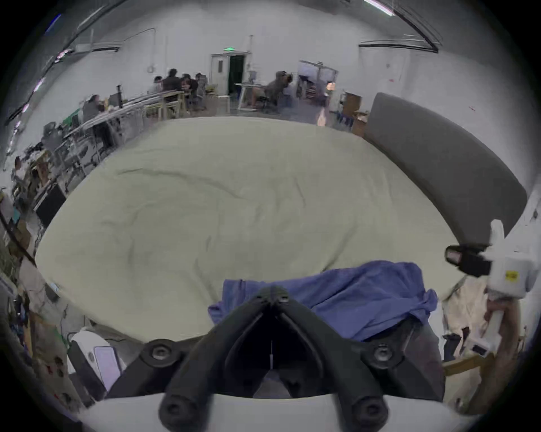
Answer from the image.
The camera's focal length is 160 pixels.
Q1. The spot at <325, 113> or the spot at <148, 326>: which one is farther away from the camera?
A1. It would be the spot at <325, 113>.

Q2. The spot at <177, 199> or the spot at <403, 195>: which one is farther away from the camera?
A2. It would be the spot at <403, 195>.

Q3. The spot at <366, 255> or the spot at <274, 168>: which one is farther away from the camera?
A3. It would be the spot at <274, 168>.

